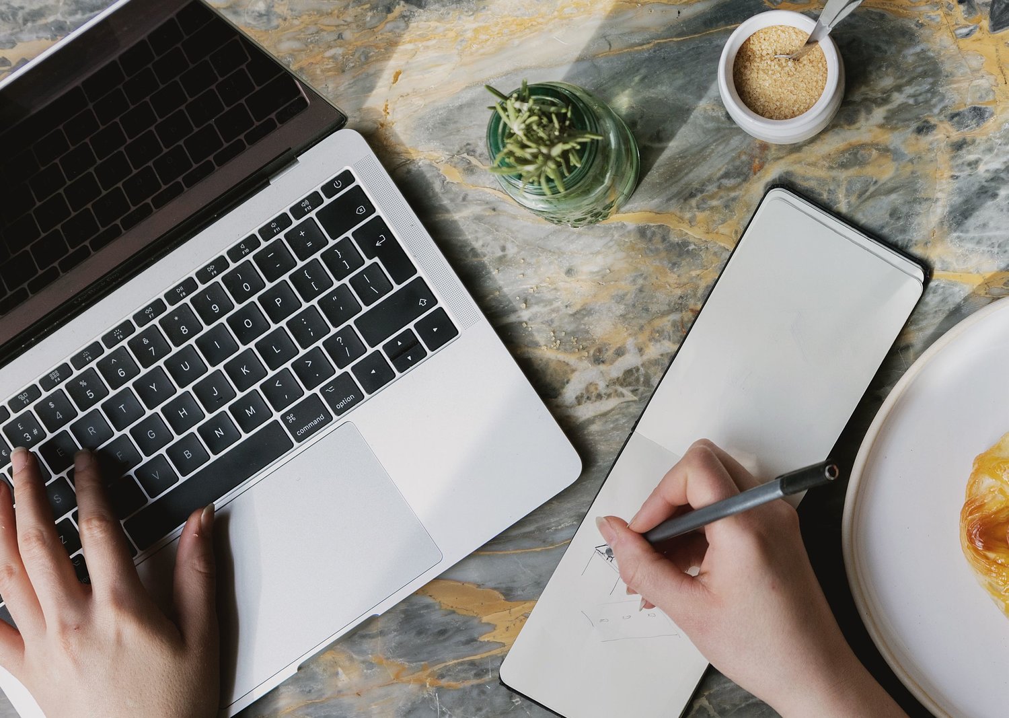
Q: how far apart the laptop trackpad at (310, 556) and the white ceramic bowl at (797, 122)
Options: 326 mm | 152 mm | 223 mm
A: 326 mm
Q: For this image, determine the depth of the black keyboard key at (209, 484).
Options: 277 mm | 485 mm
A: 485 mm
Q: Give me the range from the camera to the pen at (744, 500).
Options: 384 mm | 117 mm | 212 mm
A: 384 mm
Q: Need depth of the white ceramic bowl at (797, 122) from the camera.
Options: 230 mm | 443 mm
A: 443 mm
